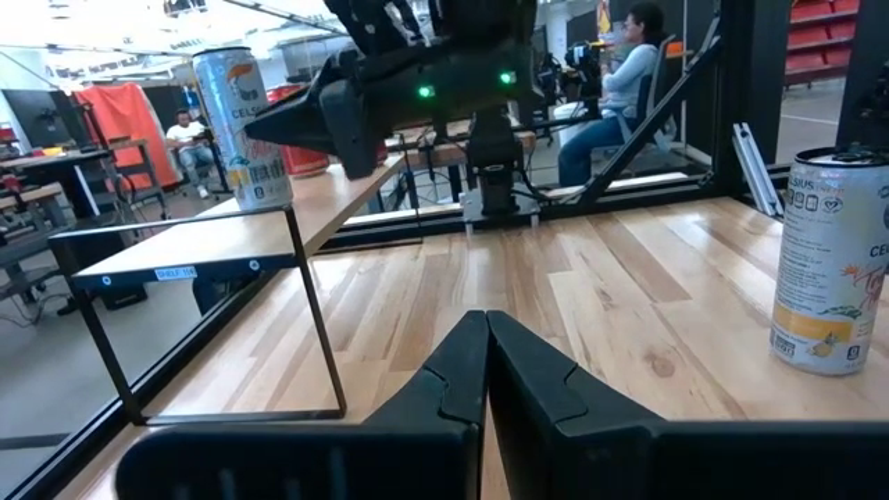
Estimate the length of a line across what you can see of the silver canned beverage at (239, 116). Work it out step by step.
Actual size ≈ 14.5 cm
Edges: (220, 49), (265, 205)
Size in the image = √((265 - 220)² + (205 - 49)²) = 162 px
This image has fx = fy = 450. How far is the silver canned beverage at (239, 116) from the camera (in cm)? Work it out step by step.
Depth = focal length · actual size / size in the image = 450 · 14.5 / 162 = 40.3 cm
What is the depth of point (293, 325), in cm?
53.9
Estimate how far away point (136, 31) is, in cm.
385.4
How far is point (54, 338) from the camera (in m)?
2.820
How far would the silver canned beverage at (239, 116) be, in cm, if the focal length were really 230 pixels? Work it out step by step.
Depth = focal length · actual size / size in the image = 230 · 14.5 / 162 = 20.6 cm
